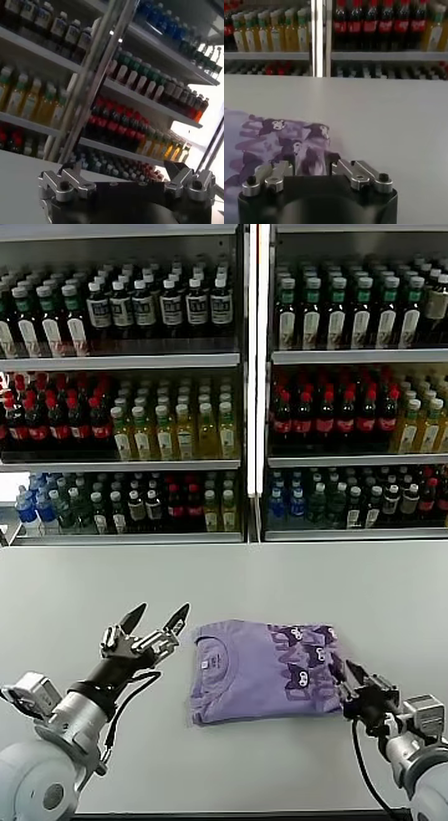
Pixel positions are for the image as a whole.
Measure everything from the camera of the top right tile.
Between the surface at 228,65 and the surface at 387,112, the one that comes first in depth is the surface at 387,112.
The surface at 342,100 and the surface at 403,29 sit about 708 mm from each other.
In the depth comparison of the surface at 403,29 and the surface at 239,94, the closer one is the surface at 239,94.
